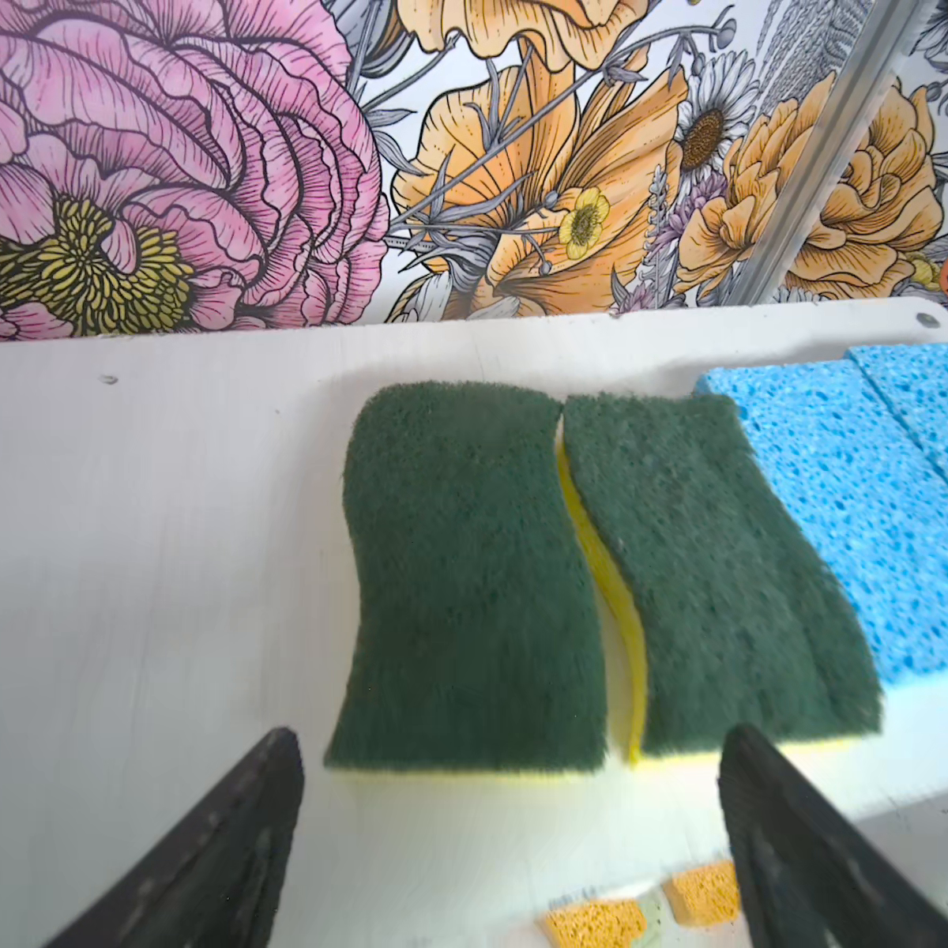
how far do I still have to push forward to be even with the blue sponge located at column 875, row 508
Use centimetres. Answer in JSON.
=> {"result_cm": 9.9}
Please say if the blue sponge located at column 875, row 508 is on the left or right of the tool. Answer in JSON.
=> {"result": "right"}
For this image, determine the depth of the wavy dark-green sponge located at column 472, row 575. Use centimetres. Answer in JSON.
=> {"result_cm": 14.4}
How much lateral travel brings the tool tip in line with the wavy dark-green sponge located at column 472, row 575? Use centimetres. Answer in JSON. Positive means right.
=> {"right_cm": -1.0}
